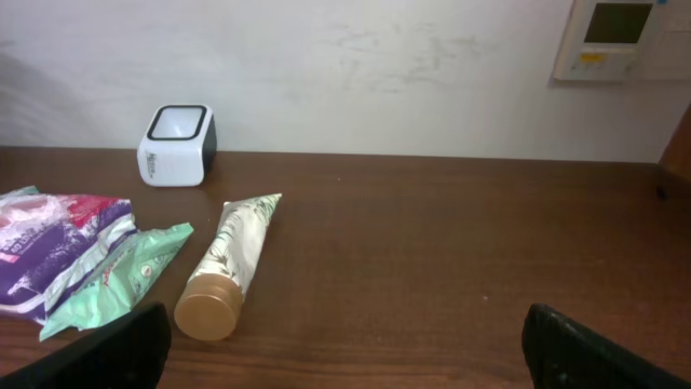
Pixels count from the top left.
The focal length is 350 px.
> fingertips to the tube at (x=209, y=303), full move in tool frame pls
left: 10.2 cm, then down: 11.7 cm, then forward: 13.6 cm
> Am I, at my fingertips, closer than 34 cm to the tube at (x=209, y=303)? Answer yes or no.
yes
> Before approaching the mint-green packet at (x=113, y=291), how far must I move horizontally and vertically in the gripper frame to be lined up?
left: 18.5 cm, then down: 11.7 cm
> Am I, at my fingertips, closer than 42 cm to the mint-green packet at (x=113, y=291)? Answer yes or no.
yes
